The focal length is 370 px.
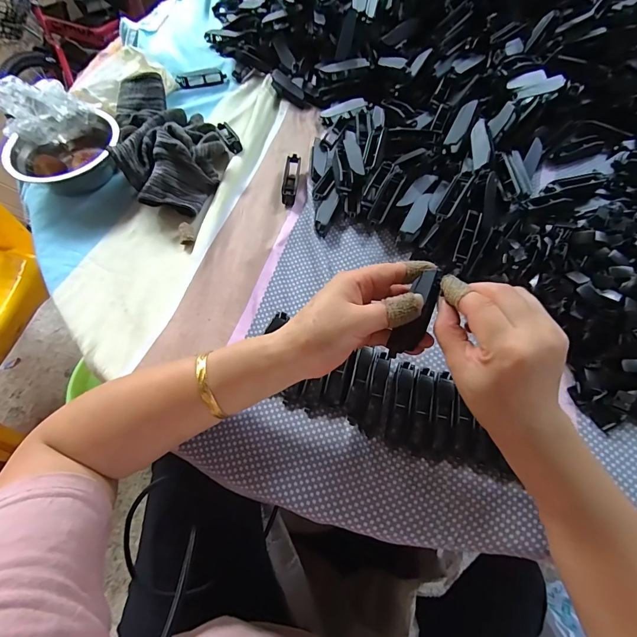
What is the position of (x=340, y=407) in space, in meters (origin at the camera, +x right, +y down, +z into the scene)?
(0.019, 0.080, 0.331)

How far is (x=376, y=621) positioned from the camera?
0.48m

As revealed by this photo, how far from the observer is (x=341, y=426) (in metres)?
0.33

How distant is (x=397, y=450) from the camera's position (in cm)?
31.5

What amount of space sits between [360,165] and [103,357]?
35.4cm

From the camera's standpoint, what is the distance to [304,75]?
1.812ft

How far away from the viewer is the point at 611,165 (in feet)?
1.48

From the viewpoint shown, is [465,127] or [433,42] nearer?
[465,127]

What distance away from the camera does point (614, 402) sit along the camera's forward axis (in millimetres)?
321

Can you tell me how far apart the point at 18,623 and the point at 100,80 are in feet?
2.10

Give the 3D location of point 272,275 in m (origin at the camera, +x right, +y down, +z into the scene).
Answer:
(-0.051, -0.048, 0.406)

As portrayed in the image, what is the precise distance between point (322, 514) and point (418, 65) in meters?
0.55

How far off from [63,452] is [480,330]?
300mm

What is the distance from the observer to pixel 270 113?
0.54 m

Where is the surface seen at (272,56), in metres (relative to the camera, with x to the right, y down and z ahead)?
(-0.073, -0.414, 0.580)

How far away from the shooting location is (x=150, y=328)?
385 mm

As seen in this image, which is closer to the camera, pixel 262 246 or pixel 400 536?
pixel 400 536

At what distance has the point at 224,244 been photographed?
1.378 feet

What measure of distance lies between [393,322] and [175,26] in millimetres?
785

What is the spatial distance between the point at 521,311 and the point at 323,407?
18.2 cm

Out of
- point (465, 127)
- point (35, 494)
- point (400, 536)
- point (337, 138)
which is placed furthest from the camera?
point (337, 138)

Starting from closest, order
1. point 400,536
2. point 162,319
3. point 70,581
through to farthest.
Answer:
point 70,581
point 400,536
point 162,319

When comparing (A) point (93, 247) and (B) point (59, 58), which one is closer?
(A) point (93, 247)
